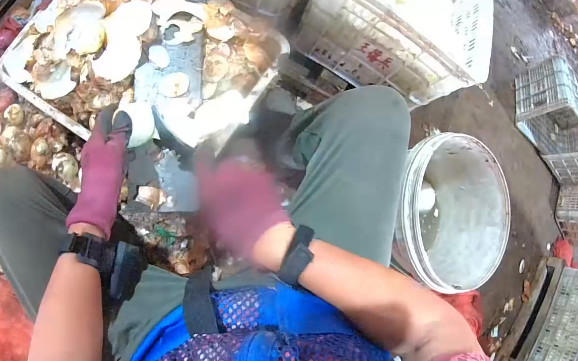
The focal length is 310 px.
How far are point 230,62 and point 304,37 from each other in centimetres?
23.8

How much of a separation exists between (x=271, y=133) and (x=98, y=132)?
0.47 meters

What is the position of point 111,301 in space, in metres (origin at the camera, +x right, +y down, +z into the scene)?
(-0.207, 0.138, 0.292)

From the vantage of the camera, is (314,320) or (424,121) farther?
(424,121)

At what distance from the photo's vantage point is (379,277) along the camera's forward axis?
29.3cm

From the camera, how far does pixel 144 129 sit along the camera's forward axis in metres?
0.42

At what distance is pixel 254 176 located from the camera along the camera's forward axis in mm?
740

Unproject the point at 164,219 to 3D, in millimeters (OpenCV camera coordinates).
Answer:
(-303, 91, 700)

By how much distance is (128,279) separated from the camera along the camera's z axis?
0.32 metres

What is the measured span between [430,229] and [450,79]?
1.358ft

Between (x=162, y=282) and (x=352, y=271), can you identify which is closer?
(x=352, y=271)

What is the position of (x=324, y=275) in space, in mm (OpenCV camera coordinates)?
(37, 94, 296)

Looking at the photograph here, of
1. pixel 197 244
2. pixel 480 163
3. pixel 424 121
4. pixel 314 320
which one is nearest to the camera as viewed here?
pixel 314 320

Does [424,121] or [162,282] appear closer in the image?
[162,282]

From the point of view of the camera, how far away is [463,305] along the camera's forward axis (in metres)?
0.82

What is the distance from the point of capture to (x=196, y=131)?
43.8 centimetres

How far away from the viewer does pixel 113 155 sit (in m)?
0.31

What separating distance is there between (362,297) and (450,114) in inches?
36.13

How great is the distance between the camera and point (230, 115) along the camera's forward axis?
0.47 m

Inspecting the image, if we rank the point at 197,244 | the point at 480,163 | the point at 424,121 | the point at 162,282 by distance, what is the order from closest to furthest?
1. the point at 162,282
2. the point at 480,163
3. the point at 197,244
4. the point at 424,121

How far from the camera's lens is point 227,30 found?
505 millimetres

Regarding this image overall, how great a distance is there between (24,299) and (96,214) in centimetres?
14.6

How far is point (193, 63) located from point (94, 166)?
243mm
